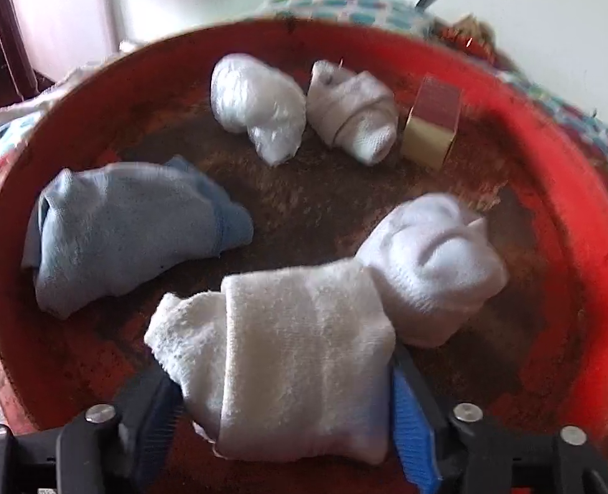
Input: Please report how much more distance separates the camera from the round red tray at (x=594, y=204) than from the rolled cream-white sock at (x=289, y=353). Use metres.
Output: 0.079
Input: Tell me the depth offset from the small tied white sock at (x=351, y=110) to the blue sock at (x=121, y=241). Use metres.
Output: -0.067
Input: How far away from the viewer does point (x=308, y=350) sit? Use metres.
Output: 0.097
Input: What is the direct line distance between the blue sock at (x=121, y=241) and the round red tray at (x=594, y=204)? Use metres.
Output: 0.240
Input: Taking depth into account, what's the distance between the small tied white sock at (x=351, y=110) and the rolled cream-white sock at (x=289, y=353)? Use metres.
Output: 0.144
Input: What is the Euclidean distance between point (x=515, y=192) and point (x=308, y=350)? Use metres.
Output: 0.186
